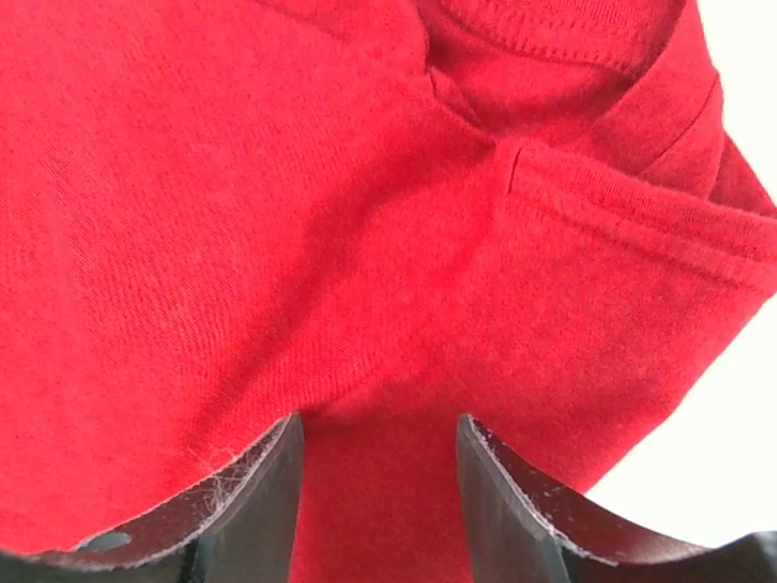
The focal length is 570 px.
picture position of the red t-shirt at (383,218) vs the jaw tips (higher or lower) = higher
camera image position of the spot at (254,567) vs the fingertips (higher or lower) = lower
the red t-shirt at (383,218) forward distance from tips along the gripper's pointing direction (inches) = 1.9
